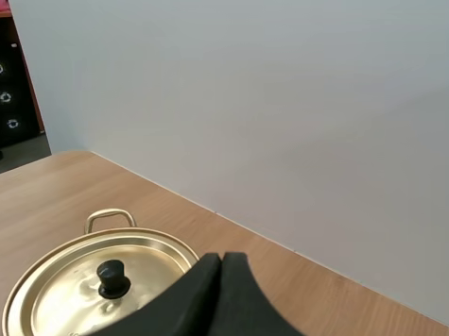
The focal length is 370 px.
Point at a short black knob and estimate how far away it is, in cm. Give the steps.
Location: (115, 284)
Edges: (111, 259), (115, 297)
Span in pixels = √((115 − 111)² + (297 − 259)²) = 38 px
Actual span ≈ 3.3 cm
Distance from the camera = focal length × actual span ÷ span in pixels = 370 × 3.3 ÷ 38 = 32.1 cm
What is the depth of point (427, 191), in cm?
37.0
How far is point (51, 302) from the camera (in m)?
0.318
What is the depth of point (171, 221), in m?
0.543
